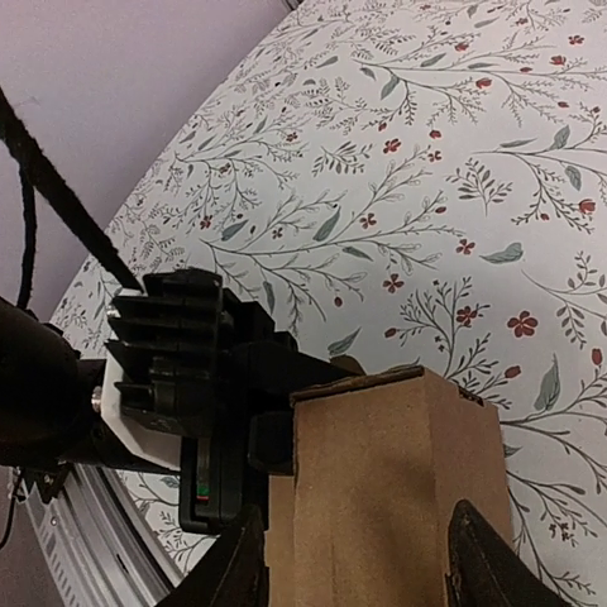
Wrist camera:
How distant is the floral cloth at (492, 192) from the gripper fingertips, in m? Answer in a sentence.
From the end effector fingertips to the floral cloth it is 0.254 m.

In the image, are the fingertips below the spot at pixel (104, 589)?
No.

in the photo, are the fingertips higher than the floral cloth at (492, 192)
No.

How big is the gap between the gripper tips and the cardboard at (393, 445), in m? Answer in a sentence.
The cardboard at (393, 445) sits 0.032 m from the gripper's fingertips.

